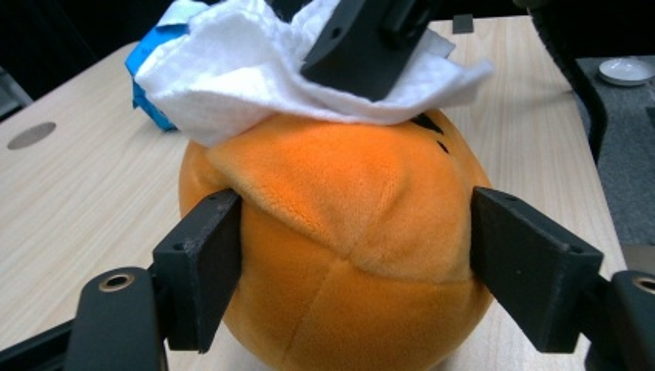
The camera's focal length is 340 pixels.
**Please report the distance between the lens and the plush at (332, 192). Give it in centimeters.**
7.4 centimeters

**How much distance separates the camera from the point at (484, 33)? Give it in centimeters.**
34.6 centimeters

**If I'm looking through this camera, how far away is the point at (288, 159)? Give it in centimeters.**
7.7 centimeters

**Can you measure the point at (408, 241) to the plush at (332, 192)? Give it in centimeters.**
2.0 centimeters

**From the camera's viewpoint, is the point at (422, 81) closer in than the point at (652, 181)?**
yes

